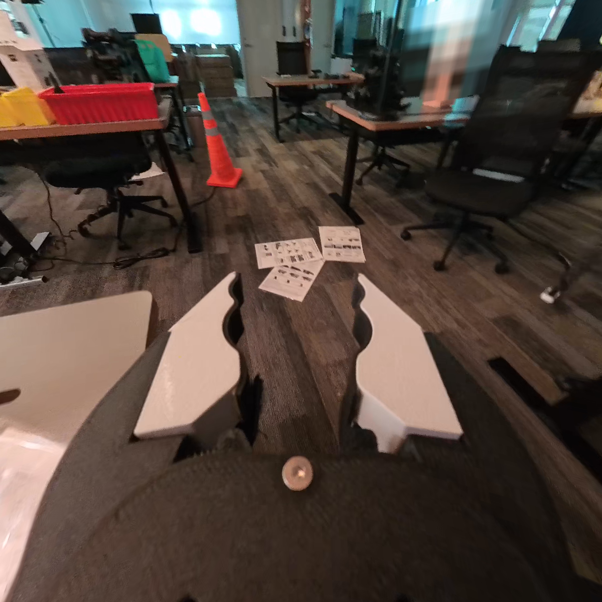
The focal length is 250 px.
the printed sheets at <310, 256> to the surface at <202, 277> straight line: 72 cm
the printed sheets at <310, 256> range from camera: 173 cm
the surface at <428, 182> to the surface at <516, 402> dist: 120 cm
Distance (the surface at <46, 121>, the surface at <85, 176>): 48 cm
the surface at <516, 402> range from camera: 104 cm
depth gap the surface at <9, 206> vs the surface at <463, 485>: 217 cm
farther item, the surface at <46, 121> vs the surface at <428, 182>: The surface at <428, 182>
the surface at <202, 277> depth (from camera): 157 cm
